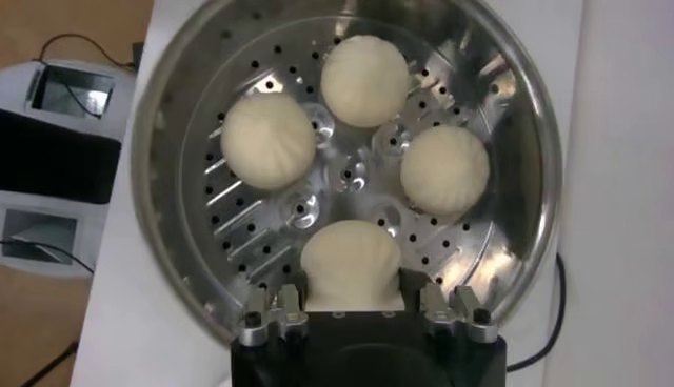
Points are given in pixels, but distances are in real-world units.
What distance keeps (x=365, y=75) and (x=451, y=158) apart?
0.092 m

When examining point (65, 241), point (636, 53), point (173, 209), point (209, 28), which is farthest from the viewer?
point (65, 241)

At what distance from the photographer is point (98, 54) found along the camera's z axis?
1.119 meters

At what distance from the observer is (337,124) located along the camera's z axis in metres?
0.309

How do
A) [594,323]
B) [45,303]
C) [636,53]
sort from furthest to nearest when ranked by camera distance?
1. [45,303]
2. [594,323]
3. [636,53]

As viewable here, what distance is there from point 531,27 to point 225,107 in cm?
45.7

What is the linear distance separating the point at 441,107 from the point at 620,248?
322 mm

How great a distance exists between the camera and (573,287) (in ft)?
1.533

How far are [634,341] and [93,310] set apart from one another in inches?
26.73

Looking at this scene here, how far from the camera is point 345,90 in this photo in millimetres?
272

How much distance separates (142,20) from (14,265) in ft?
2.711

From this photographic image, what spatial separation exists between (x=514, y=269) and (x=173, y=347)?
1.280ft

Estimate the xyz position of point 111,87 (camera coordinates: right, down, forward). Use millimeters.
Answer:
(-627, -308, 942)

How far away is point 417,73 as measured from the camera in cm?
32.2

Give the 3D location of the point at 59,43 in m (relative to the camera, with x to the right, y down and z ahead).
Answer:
(-0.905, -0.505, 1.109)

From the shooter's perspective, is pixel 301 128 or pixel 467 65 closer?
pixel 301 128

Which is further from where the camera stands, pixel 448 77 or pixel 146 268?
pixel 146 268

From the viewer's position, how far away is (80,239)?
869 millimetres

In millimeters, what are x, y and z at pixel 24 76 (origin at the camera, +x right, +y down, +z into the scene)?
(-810, -318, 885)

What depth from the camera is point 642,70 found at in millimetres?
408

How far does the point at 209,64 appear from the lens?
0.903 ft

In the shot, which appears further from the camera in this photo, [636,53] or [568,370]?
[568,370]

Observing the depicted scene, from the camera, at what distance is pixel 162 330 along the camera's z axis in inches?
16.46
